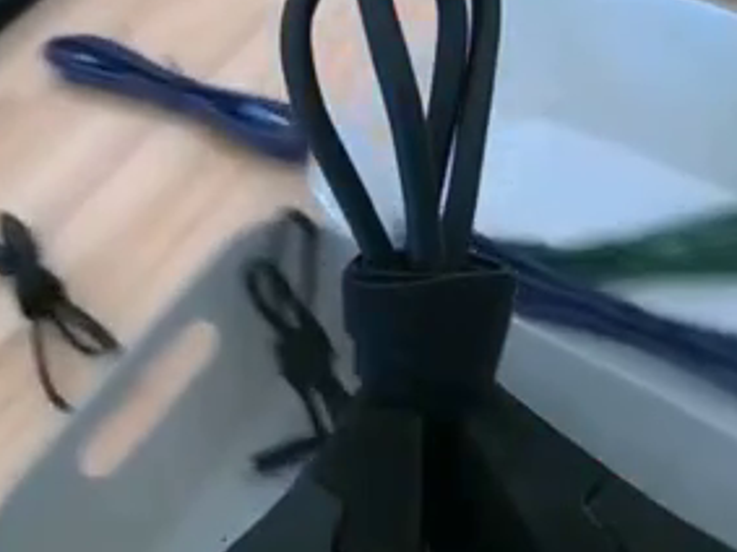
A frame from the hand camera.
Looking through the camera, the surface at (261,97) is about 40.5 cm away.
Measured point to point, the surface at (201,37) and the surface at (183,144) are 7.4 cm apart.
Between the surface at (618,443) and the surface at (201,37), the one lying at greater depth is the surface at (201,37).
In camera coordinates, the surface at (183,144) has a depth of 39.5 cm.
